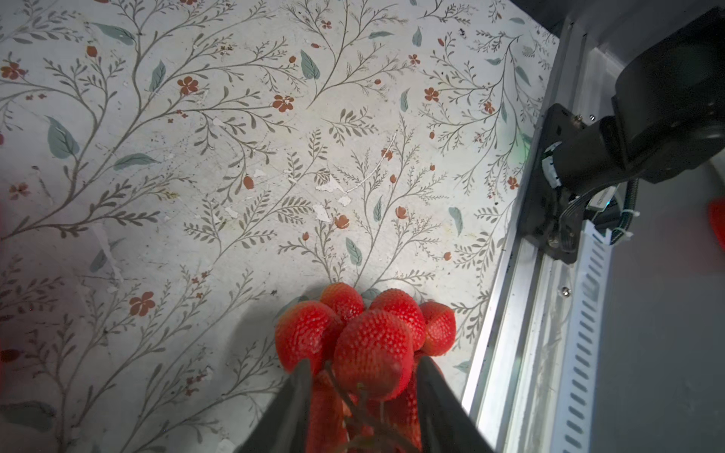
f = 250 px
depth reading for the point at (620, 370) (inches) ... 10
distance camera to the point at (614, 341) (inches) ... 10
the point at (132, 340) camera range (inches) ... 6
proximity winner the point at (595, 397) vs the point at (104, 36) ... point at (104, 36)
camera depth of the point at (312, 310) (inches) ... 5
